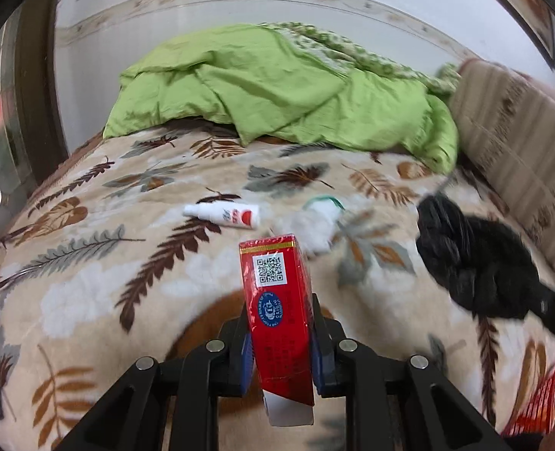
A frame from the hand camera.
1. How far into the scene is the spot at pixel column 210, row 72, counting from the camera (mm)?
452 mm
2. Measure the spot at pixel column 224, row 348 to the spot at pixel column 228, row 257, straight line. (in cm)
18.0 cm
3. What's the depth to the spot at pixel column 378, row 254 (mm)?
278 mm
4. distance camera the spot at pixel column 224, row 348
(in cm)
7.5 cm
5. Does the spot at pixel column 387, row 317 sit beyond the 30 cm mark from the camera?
nope
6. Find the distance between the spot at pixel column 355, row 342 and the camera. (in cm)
7.5 cm
